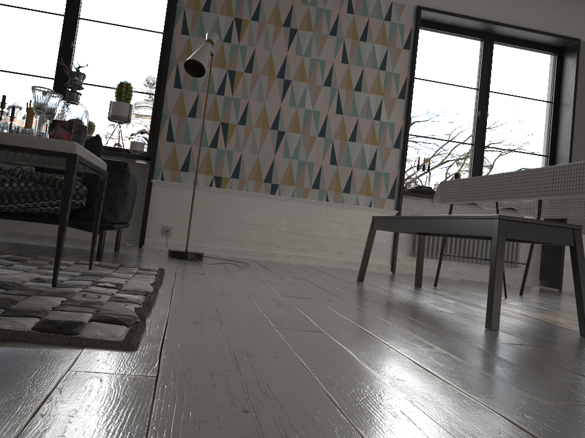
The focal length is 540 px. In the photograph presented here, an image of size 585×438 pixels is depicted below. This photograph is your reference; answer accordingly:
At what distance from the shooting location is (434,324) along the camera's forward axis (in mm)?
2099

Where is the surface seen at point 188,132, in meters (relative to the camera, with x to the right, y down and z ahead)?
(-0.93, -0.77, 4.77)

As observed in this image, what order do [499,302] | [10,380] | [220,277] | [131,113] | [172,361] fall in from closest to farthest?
[10,380]
[172,361]
[499,302]
[220,277]
[131,113]

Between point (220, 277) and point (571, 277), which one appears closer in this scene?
point (220, 277)

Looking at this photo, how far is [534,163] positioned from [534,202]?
39.6m

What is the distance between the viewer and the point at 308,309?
6.94ft

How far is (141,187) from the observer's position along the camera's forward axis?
497 cm

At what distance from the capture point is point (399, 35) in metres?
5.16

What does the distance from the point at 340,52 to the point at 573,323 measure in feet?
10.8

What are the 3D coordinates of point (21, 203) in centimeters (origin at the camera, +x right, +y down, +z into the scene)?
(-144, -8, 287)

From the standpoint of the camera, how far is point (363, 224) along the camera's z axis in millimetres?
5081

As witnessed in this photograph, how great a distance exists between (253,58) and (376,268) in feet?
7.42

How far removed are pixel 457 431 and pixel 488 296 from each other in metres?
1.36

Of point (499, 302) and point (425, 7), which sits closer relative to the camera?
point (499, 302)

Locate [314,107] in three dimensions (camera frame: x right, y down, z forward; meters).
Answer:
(0.21, -1.04, 4.99)

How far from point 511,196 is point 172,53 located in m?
3.15

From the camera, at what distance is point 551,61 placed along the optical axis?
5.94 meters

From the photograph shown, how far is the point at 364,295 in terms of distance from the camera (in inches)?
113

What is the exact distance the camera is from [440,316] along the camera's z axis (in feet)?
7.78

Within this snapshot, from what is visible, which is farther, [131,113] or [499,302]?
[131,113]

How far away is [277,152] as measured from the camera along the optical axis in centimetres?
493

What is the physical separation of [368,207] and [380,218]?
1571mm

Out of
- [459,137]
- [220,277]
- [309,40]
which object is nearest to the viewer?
[220,277]
